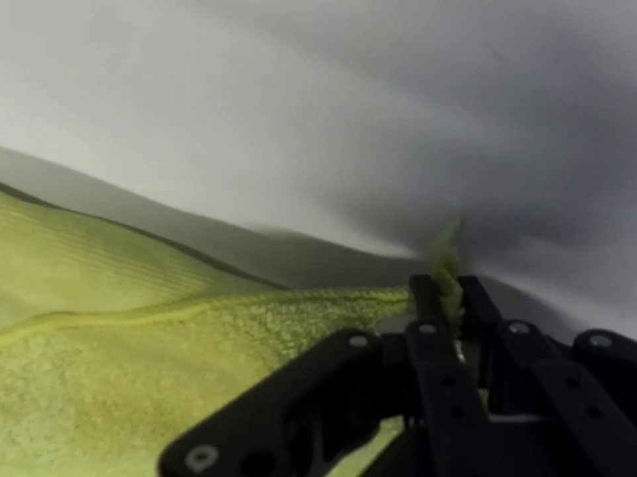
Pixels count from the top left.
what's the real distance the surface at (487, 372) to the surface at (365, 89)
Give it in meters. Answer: Roughly 0.101 metres in a straight line.
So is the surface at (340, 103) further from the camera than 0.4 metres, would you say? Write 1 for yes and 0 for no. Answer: 0
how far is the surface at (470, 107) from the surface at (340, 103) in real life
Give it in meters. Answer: It comes to 0.045 metres.
